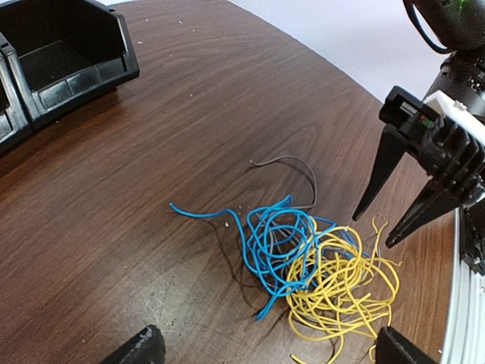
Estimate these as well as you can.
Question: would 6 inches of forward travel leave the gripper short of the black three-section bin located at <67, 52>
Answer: yes

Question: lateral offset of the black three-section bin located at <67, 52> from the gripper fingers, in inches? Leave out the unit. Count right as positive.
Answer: -9.9

